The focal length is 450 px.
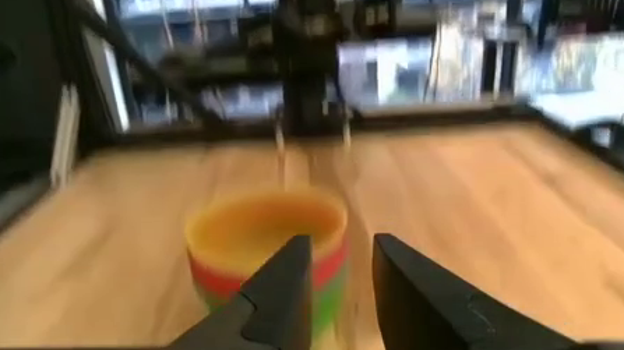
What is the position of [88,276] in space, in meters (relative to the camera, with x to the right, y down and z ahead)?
(-0.208, 0.095, 0.416)

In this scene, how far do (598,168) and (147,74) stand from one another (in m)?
0.652

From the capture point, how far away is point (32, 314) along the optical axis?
371 mm

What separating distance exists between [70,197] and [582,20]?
2433 mm

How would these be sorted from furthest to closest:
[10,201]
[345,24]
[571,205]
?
[10,201] → [345,24] → [571,205]

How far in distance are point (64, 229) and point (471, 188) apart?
47.4cm

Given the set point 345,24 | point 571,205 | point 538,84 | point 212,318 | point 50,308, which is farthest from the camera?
point 538,84

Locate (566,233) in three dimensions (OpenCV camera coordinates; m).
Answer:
(0.246, 0.057, 0.439)

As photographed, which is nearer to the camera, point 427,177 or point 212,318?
point 212,318

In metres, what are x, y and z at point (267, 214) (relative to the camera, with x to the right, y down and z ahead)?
(-0.036, 0.031, 0.359)

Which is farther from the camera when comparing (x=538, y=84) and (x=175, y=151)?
(x=538, y=84)

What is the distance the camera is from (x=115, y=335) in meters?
0.343

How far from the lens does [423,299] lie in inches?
2.83

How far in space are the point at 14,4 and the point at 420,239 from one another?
2.500 feet

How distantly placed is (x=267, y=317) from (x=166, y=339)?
12.06 inches

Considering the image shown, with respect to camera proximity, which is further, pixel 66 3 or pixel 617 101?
pixel 617 101

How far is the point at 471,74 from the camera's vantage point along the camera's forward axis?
337.5cm

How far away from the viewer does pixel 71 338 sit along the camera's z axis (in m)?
0.342

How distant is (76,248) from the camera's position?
0.465 m

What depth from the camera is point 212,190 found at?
58.3 centimetres

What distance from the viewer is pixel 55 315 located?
1.206 feet

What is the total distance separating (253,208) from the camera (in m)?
0.355

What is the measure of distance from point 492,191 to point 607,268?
0.544 ft
